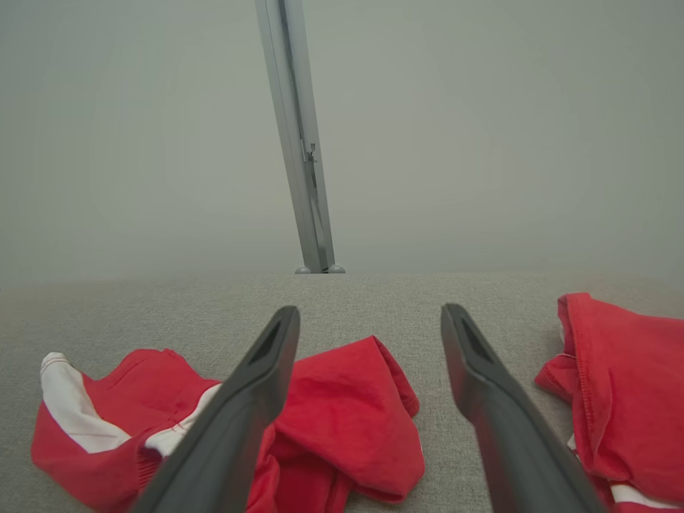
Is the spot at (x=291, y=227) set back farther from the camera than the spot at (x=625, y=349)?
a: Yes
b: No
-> a
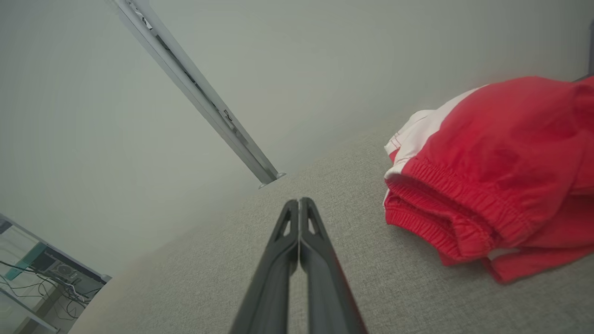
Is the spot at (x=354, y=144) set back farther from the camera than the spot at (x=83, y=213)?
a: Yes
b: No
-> b
